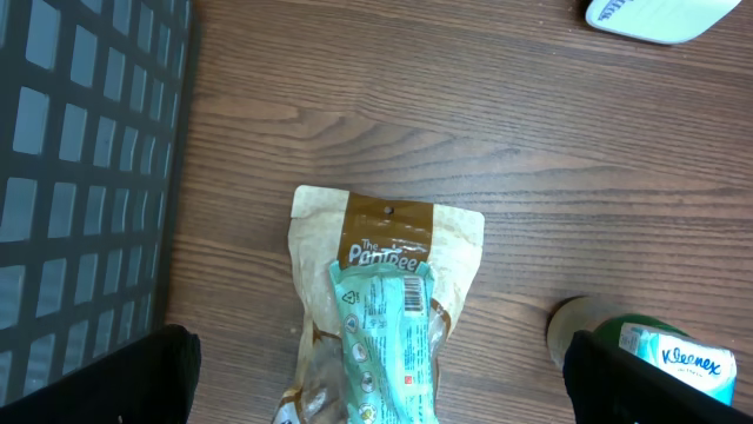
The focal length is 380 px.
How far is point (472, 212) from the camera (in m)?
0.312
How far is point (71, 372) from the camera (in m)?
0.193
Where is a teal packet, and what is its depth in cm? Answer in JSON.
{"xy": [382, 293], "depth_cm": 26.5}
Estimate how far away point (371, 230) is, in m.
0.292
